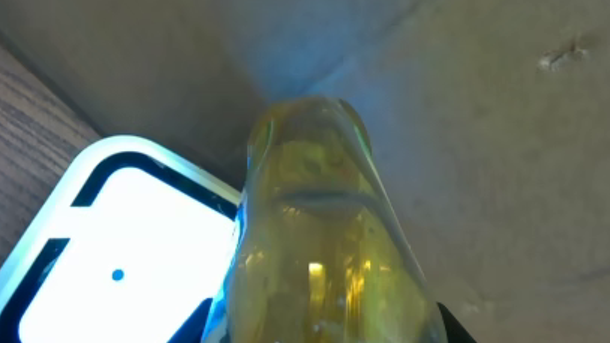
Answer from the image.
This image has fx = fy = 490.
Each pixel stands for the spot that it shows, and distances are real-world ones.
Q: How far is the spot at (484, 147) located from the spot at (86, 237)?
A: 0.159 metres
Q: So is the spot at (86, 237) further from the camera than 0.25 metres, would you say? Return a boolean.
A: False
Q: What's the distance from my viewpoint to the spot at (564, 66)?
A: 0.160 metres
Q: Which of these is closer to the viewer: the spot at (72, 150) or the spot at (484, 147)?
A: The spot at (484, 147)
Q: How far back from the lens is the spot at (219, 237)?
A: 0.212 metres
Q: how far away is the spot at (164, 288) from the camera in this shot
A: 0.198 metres
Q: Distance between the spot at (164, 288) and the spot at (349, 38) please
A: 0.124 metres
